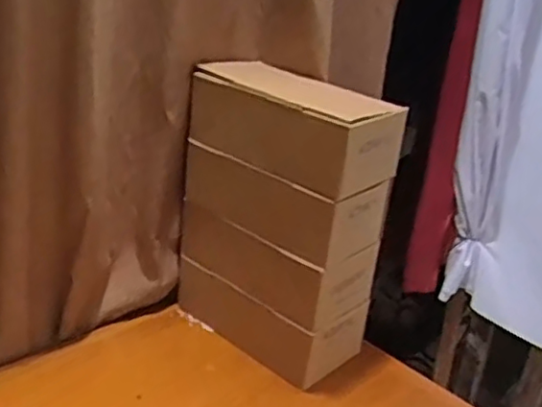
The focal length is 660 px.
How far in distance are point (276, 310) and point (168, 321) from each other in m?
0.208

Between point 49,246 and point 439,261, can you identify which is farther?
point 439,261

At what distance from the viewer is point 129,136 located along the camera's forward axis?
0.883 metres

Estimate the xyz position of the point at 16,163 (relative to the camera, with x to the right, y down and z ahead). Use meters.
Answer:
(-0.301, -0.047, 0.775)

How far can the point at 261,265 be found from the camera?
905 mm

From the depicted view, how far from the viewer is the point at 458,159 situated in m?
1.128

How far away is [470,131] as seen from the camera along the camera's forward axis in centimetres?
108.2

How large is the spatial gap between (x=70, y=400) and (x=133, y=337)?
139 mm

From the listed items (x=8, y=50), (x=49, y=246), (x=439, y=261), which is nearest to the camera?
(x=8, y=50)

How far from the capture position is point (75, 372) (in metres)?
0.899

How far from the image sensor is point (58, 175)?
2.649 feet

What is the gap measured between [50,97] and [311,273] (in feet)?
1.249

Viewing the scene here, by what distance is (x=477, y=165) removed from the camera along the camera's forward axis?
3.616ft

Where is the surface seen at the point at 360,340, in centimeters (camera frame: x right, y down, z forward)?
(13.0, 20.0, 97.2)

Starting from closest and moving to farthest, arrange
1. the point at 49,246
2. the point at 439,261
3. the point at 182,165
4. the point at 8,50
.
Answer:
the point at 8,50 < the point at 49,246 < the point at 182,165 < the point at 439,261

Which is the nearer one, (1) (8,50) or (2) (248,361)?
(1) (8,50)

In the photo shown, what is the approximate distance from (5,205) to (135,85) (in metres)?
0.221

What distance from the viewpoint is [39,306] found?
900 millimetres

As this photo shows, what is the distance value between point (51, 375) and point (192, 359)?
19.3 centimetres

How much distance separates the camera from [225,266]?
0.956 meters

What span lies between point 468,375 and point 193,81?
1178mm

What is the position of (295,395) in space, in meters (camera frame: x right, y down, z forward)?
(0.033, 0.257, 0.887)

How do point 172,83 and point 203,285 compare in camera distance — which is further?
point 203,285
